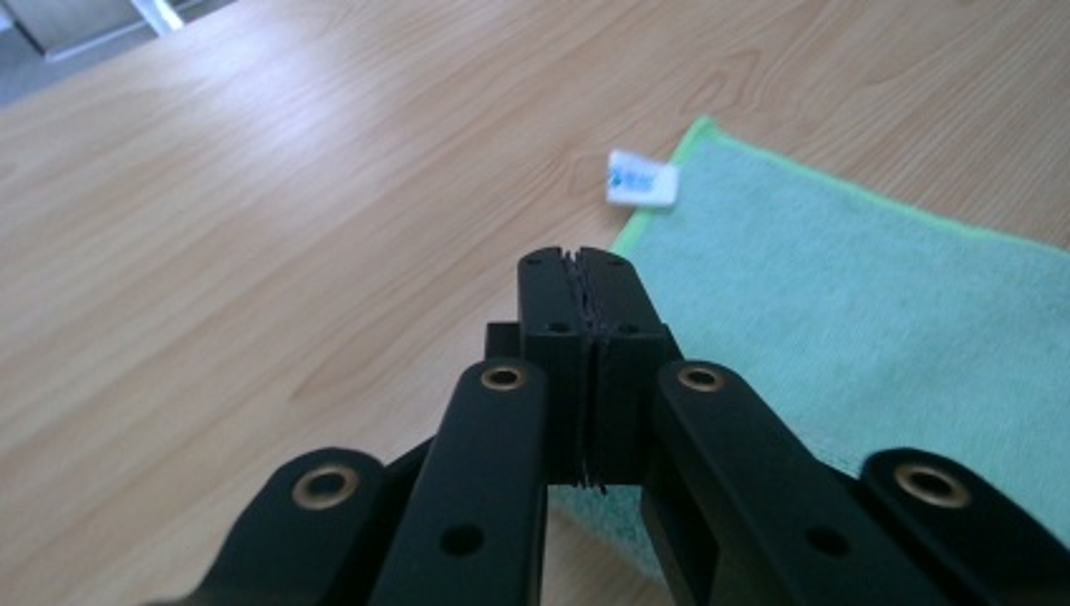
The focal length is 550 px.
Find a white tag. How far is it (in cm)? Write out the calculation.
Location: (644, 180)
Edges: (610, 176), (677, 183)
Span in the image = sqrt((677 - 610)^2 + (183 - 176)^2) = 67 px
Physical span: about 2.7 cm
Depth = focal length * physical span / span in the image = 550 * 2.7 / 67 = 22.2 cm
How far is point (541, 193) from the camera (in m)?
0.219
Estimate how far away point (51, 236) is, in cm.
21.0
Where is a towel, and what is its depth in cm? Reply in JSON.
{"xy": [881, 311], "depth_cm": 19.1}
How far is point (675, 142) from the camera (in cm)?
23.2
